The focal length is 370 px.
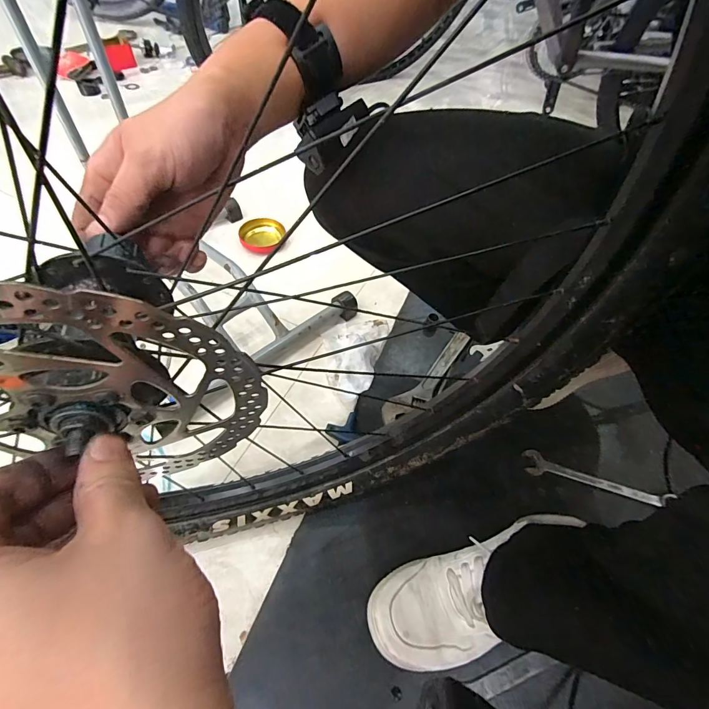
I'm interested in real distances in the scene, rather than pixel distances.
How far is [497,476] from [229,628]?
394 millimetres

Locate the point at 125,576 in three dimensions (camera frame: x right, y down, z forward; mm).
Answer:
(-63, 61, 101)

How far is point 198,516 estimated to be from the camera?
1.421ft

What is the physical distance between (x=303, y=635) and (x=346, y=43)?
585 mm

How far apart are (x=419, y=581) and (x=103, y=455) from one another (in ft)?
1.213

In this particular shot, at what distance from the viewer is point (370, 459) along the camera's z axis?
428mm

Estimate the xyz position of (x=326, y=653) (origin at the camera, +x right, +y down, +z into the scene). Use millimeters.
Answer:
(-32, 341, 422)

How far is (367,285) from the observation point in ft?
2.420

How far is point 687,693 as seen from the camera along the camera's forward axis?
0.267m

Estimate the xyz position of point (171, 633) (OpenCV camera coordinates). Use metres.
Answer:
(-0.047, 0.071, 0.095)

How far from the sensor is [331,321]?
675 millimetres

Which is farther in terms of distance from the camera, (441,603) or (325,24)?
(441,603)

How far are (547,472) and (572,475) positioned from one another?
0.040 m

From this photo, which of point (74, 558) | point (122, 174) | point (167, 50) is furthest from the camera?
point (167, 50)

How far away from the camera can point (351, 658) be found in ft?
1.372

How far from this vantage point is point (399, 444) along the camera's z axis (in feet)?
1.357

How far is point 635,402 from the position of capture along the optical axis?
637 mm

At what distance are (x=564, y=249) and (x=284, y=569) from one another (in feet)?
1.774

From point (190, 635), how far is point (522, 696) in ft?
1.595

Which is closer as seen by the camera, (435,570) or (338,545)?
(435,570)

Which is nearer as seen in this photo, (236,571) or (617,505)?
(236,571)

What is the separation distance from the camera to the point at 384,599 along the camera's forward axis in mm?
404

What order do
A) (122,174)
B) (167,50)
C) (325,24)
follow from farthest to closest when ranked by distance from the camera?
(167,50), (325,24), (122,174)
